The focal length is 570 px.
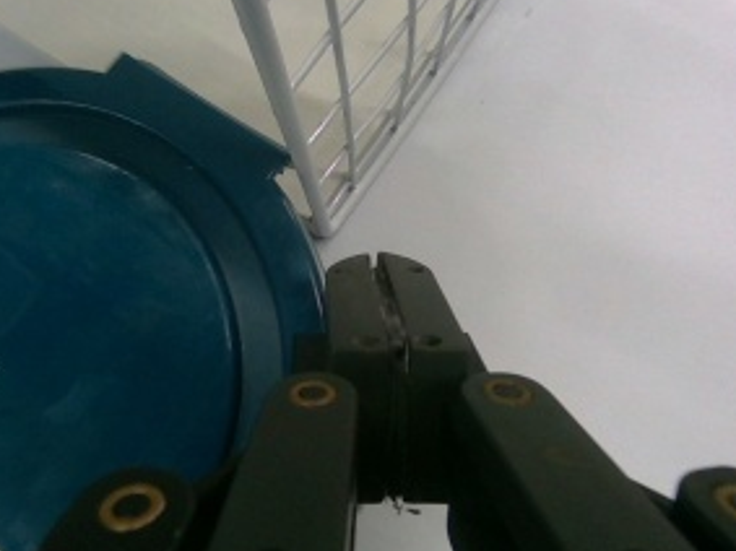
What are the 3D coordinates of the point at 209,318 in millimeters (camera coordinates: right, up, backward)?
(-32, -9, -111)

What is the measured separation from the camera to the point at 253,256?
0.333 feet

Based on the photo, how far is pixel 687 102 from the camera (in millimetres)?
195

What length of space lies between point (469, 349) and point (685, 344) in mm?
127

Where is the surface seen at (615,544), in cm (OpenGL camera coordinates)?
(2.1, -2.3, -5.1)

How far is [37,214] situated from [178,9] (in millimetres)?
122

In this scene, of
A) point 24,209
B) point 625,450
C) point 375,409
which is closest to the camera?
point 375,409

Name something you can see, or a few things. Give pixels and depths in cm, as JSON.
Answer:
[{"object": "blue lid", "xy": [22, 349], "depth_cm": 9.4}]

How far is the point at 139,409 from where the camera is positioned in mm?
93

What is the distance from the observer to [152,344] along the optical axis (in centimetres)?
9.6

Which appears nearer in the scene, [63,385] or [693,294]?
[63,385]

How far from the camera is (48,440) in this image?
9.2 cm

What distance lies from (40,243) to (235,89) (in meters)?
0.105

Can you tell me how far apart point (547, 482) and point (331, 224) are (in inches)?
5.23

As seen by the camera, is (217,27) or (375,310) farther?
(217,27)

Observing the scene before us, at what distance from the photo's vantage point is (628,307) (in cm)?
18.2

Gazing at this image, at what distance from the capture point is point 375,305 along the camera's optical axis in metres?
0.095

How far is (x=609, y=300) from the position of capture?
18.3 cm
